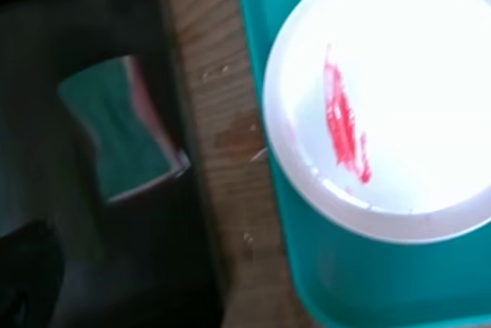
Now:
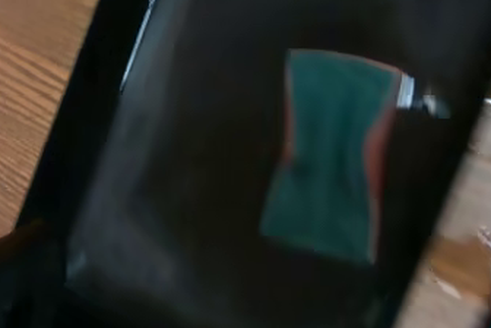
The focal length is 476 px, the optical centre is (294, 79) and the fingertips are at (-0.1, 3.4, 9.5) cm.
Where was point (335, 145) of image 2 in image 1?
[111, 120]
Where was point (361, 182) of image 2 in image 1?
[141, 128]
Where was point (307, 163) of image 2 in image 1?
[106, 141]
